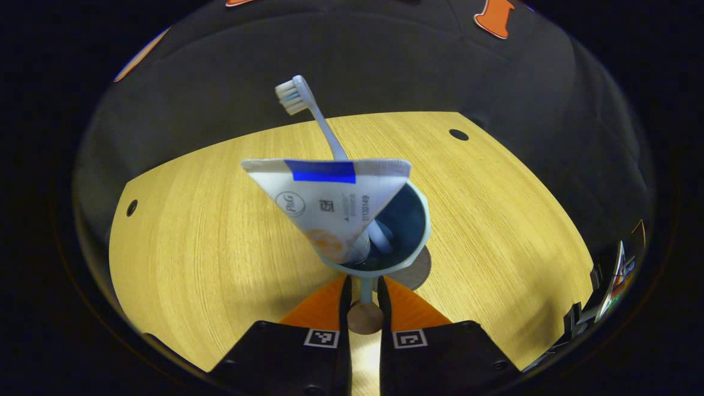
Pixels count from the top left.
Question: Estimate depth: the dark round coaster at [417, 271]. Give it in centimetres.
Answer: The dark round coaster at [417, 271] is at a depth of 19.6 centimeters.

Question: I wonder if the cup at [417, 216] is further away from the camera than pixel [450, 207]. Yes or no?
Answer: no

Question: How far from the camera would you say pixel [460, 189] is in centimetres?
Answer: Pixel [460, 189] lies at roughly 29.1 centimeters from the camera.

Question: How far back from the lens is pixel [508, 240] in centimetres?
Answer: The depth of pixel [508, 240] is 21.7 centimeters.

